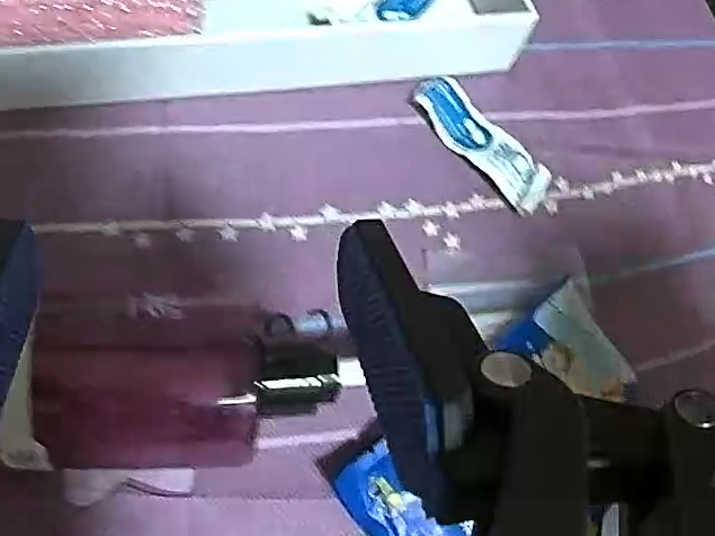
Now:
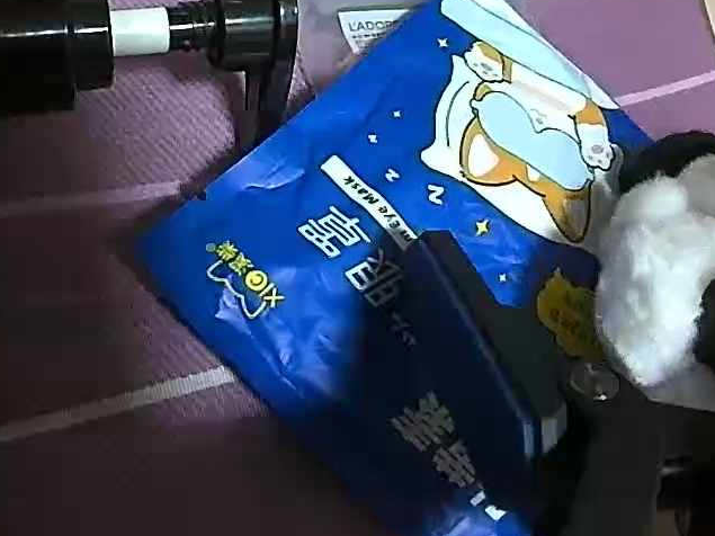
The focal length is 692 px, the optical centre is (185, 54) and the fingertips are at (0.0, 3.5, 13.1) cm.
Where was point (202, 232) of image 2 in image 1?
[369, 471]
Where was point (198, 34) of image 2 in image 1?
[384, 377]
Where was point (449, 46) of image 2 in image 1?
[533, 348]
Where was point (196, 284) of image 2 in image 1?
[361, 498]
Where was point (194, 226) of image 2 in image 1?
[365, 467]
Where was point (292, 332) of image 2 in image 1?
[408, 527]
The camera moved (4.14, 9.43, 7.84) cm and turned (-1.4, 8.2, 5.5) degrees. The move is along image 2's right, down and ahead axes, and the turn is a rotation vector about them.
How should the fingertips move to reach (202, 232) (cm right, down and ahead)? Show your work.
Same point in image 1: (369, 471)
Lens distortion: too large to triangulate
Estimated depth ≈ 12.3 cm
Right of the camera = (x − centre x) × depth / focal length = (202 − 185) × 12.3 / 692 = 0.3 cm
Down from the camera = (y − centre y) × depth / focal length = (232 − 54) × 12.3 / 692 = 3.2 cm
Offset = (right, down, depth) − fingertips = (0.3, 3.2, 12.3) − (0.0, 3.5, 13.1) = (0.3, -0.3, -0.8) cm
Between the fingers? yes
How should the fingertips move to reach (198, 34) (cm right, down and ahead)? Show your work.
Same point in image 1: (384, 377)
Lens distortion: too large to triangulate
Estimated depth ≈ 12.8 cm
Right of the camera = (x − centre x) × depth / focal length = (198 − 185) × 12.8 / 692 = 0.2 cm
Down from the camera = (y − centre y) × depth / focal length = (34 − 54) × 12.8 / 692 = -0.4 cm
Offset = (right, down, depth) − fingertips = (0.2, -0.4, 12.8) − (0.0, 3.5, 13.1) = (0.2, -3.9, -0.3) cm
Between the fingers? no
